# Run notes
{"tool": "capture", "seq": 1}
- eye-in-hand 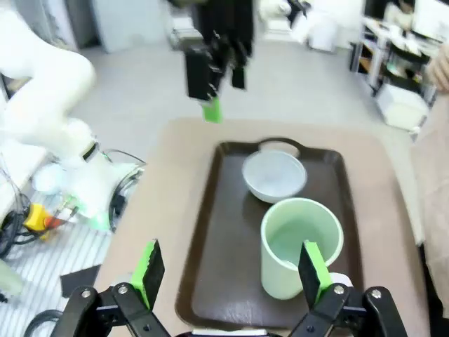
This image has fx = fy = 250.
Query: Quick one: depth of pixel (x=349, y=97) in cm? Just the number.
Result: 231
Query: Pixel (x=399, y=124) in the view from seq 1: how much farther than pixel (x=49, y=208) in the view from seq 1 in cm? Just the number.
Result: 130
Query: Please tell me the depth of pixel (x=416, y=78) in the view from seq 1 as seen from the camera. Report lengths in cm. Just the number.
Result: 185
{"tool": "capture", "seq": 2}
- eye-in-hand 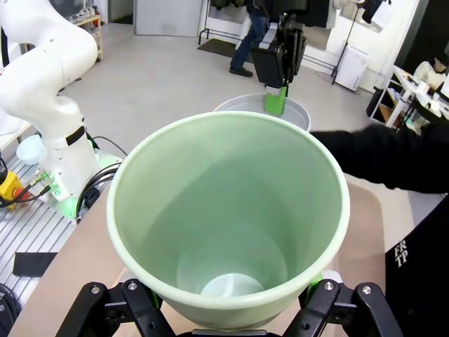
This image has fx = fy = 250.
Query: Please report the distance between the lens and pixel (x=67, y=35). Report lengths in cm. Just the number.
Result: 38
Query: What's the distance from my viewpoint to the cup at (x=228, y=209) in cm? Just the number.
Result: 15
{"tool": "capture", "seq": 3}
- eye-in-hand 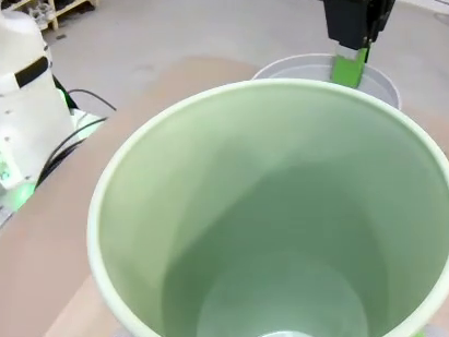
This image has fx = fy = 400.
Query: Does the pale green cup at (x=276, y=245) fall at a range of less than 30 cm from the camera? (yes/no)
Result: yes
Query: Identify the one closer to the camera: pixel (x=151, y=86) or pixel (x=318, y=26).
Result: pixel (x=151, y=86)
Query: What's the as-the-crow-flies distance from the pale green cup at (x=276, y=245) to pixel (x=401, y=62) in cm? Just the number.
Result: 253
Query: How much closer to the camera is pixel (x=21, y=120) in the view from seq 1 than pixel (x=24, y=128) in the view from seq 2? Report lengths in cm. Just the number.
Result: 30
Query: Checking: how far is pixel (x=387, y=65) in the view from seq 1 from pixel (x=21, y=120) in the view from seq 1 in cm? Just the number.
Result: 268
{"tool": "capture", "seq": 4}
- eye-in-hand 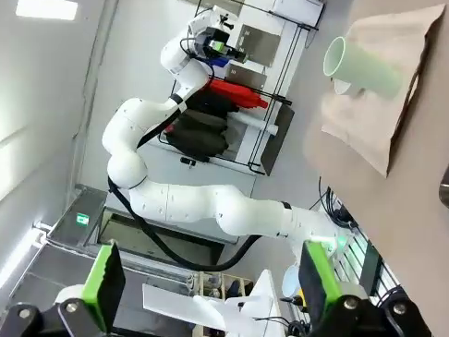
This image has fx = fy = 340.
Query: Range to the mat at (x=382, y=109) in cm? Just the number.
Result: 67
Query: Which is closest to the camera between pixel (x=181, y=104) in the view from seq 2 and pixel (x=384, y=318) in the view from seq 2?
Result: pixel (x=384, y=318) in the view from seq 2
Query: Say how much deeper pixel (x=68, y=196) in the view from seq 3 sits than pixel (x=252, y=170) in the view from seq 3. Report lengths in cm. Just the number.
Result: 25
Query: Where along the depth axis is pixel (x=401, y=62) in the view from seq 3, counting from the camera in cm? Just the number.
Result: 231
